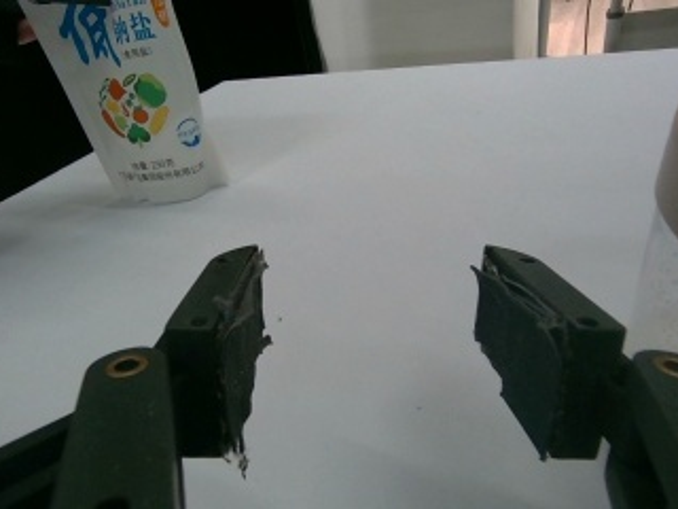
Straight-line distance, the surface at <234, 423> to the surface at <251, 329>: 17 millimetres.
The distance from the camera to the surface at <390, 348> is 173 millimetres.
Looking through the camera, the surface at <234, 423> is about 77 millimetres away.
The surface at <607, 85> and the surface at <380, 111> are 165 millimetres apart.
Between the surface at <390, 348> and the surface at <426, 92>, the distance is 287 millimetres.
